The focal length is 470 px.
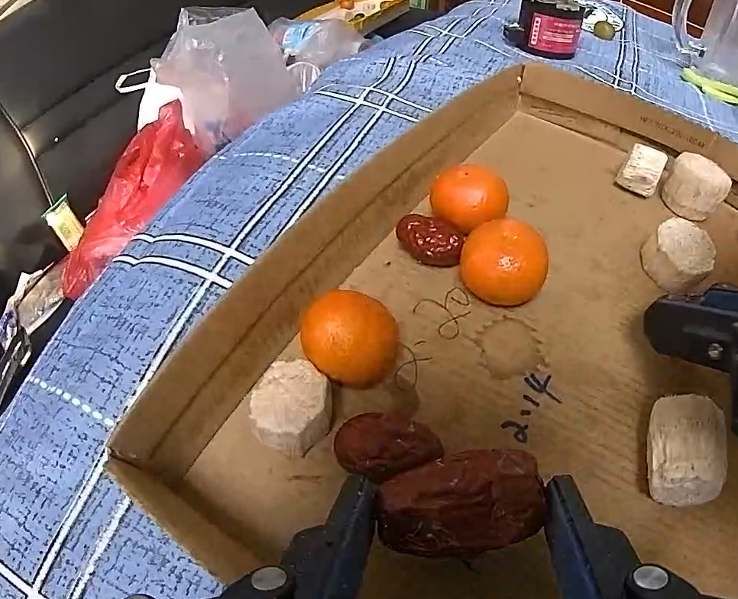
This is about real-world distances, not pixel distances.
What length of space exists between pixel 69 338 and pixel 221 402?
0.291 feet

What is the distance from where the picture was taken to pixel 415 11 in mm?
1086

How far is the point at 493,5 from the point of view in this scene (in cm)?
44.2

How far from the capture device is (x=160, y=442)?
132 mm

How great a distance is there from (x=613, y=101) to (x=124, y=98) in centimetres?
88.5

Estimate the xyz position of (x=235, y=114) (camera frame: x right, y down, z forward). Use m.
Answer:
(-0.203, -0.272, 0.637)

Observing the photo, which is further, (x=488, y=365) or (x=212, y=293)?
(x=212, y=293)

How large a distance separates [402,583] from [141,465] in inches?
3.39

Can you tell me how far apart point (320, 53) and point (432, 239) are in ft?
2.692

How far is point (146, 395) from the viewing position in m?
0.125

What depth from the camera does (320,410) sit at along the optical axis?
0.454 feet

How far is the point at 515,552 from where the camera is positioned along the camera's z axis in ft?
0.388

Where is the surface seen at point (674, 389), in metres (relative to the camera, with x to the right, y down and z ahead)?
(0.114, 0.032, 0.147)

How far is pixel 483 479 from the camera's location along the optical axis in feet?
0.329

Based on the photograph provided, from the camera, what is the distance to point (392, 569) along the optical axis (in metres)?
0.120

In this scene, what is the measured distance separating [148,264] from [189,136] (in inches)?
20.51

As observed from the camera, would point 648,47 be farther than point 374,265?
Yes

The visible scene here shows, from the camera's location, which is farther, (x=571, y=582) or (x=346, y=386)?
(x=346, y=386)

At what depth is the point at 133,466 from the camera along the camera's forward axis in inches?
4.82

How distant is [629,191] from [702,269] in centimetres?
8.0

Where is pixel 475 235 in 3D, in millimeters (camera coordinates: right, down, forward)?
(39, -24, 169)

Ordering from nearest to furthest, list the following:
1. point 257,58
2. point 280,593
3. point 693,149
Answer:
1. point 280,593
2. point 693,149
3. point 257,58

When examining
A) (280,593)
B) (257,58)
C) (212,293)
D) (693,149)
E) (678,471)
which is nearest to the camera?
(280,593)
